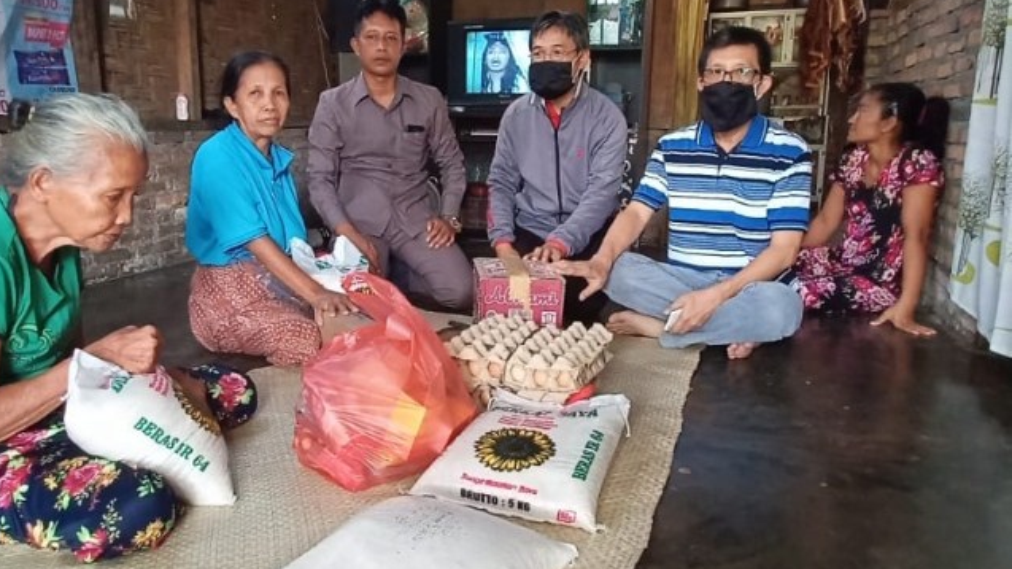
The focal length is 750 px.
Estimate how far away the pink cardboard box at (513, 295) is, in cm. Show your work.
Endpoints: (475, 292), (565, 292)
Actual span ≈ 29.0 cm
Apparent span = 565 - 475 = 90 px
Depth = focal length × actual span / apparent span = 750 × 29.0 / 90 = 241.7 cm
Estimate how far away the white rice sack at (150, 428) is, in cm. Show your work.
Endpoints: (67, 381), (229, 462)
Actual span ≈ 34.9 cm
Apparent span = √((229 - 67)² + (462 - 381)²) = 181 px
Depth = focal length × actual span / apparent span = 750 × 34.9 / 181 = 144.6 cm
